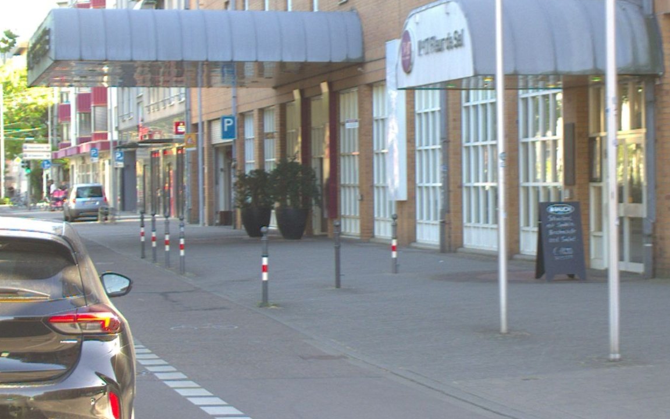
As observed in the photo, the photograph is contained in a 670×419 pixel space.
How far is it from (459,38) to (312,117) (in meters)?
28.8

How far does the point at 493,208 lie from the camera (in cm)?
3937

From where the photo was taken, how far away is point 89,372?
939 cm

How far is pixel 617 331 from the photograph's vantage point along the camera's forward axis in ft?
65.4

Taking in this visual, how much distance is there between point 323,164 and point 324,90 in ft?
13.2

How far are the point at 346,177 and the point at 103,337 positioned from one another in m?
42.1

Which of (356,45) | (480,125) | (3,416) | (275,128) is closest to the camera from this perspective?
(3,416)

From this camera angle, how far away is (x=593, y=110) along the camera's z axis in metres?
32.4

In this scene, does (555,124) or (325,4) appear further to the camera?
(325,4)

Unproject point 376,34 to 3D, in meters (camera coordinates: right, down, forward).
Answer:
(0.98, -4.17, 47.81)

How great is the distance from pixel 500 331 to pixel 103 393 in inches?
466

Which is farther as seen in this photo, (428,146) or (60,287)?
(428,146)

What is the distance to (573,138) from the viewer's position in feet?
113

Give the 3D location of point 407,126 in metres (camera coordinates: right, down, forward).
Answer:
(1.69, -1.92, 46.61)

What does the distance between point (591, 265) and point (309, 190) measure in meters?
22.7

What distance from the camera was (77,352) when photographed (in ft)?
30.9

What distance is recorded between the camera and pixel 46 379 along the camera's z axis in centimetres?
922

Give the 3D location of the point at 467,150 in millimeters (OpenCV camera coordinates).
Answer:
(2667, -1174, 40197)

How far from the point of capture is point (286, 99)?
201 ft

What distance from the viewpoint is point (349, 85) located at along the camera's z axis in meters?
51.5

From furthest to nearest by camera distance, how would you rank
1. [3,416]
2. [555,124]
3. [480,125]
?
1. [480,125]
2. [555,124]
3. [3,416]

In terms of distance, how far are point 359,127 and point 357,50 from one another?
14.0 ft

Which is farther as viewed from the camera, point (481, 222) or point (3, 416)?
point (481, 222)
